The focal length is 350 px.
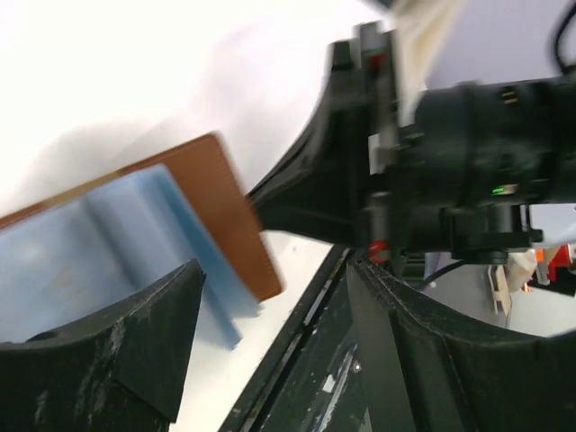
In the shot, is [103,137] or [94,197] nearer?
[94,197]

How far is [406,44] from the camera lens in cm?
12.0

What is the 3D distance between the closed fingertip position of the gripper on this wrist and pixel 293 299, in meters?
0.162

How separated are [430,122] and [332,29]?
28.9 cm

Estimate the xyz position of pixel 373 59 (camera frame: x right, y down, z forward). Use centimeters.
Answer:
(3.4, -6.5, 14.3)

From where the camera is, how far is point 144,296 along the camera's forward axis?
0.098m

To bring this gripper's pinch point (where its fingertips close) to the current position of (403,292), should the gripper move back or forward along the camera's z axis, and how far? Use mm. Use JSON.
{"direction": "back", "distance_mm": 49}

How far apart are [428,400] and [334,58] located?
132 mm

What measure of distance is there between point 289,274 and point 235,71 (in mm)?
170

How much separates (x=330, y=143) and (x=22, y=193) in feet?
0.485

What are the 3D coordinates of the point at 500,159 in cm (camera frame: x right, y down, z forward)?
(8.6, -2.5, 14.3)

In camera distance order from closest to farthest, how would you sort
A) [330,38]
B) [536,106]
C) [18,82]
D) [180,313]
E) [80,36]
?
[180,313]
[536,106]
[18,82]
[80,36]
[330,38]

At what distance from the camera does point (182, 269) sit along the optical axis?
0.124m

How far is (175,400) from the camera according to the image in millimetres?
112

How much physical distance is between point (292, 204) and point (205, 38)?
0.150 meters

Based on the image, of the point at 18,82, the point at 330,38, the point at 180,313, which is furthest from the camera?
the point at 330,38

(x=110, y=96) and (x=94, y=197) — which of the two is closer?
(x=94, y=197)

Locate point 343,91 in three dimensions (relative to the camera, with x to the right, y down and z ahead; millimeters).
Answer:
(20, -49, 134)

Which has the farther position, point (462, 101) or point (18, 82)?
point (18, 82)

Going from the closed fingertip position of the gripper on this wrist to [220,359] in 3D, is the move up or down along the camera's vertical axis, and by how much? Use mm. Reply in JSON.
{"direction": "down", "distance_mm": 78}

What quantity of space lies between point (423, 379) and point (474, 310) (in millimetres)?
693

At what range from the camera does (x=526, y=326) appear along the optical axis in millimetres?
2367

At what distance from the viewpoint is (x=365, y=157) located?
5.89 inches

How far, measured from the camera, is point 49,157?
0.579ft

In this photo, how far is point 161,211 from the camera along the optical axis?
0.513ft

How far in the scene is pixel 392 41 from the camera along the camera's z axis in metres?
0.135

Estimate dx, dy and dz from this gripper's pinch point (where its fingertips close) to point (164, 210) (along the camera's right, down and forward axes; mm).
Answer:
(-51, -23, 10)
